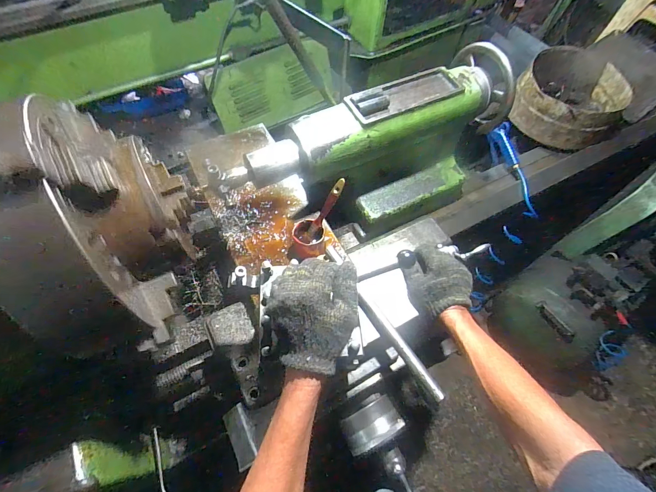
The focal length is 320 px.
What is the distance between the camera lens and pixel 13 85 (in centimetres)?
114.6

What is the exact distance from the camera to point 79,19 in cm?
112.1

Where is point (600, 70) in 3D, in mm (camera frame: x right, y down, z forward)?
(844, -543, 1005)

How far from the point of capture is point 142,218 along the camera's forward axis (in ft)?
1.58

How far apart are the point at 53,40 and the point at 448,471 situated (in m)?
2.10

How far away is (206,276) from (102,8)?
3.543 feet

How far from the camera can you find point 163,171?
558 mm

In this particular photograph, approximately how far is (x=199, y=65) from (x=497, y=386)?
153.5cm

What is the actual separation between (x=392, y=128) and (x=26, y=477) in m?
0.93

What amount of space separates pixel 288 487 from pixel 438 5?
2030mm

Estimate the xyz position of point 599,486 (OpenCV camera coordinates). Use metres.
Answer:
(0.212, 0.188, 0.253)

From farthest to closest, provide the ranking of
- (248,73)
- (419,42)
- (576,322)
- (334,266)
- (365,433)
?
(419,42) → (248,73) → (576,322) → (365,433) → (334,266)

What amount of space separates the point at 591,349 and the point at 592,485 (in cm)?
114.1

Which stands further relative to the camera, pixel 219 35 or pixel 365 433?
pixel 219 35

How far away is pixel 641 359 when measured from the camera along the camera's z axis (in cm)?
164.2

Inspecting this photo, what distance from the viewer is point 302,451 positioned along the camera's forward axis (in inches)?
13.79

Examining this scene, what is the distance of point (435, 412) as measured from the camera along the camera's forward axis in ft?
4.43

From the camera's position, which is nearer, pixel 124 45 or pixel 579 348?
pixel 579 348

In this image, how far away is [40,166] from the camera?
13.19 inches

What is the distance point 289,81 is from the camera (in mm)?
1621

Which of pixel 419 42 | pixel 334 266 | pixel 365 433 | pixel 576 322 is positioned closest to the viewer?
pixel 334 266

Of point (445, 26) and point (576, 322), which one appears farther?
point (445, 26)

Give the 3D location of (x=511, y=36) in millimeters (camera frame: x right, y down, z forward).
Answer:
(1127, -1284, 1990)
